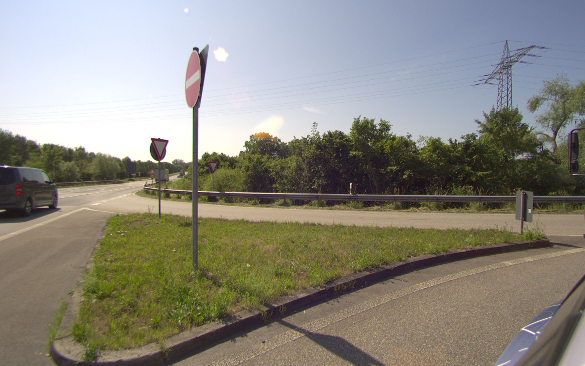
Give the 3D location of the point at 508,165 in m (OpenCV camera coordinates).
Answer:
(18.34, -1.15, 25.24)

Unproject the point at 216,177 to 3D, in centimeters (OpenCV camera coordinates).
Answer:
(-864, -18, 3628)

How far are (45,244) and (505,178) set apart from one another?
2999cm

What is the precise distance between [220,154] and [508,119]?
42735 mm

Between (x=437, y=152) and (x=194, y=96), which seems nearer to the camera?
(x=194, y=96)

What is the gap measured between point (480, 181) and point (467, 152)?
9.27 ft

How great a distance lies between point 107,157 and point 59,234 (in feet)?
252

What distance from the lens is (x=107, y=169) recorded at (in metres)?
74.4

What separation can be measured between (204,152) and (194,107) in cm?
5287

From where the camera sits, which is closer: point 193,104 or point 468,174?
point 193,104

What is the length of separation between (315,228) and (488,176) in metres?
21.6

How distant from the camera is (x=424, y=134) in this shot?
25.1 m

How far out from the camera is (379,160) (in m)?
24.6

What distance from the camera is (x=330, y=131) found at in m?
23.1

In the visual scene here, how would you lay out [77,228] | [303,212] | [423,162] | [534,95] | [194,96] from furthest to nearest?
[534,95], [423,162], [303,212], [77,228], [194,96]

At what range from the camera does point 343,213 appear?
13.4 m

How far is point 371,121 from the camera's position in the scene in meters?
20.8

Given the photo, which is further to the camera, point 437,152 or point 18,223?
point 437,152

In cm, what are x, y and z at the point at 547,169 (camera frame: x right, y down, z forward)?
(2040, -79, 2388)

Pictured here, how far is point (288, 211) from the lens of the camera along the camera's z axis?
14.4 meters

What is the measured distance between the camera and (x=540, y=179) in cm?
2416

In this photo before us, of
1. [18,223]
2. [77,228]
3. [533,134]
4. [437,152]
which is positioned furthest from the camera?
[533,134]

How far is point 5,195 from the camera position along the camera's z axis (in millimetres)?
10842
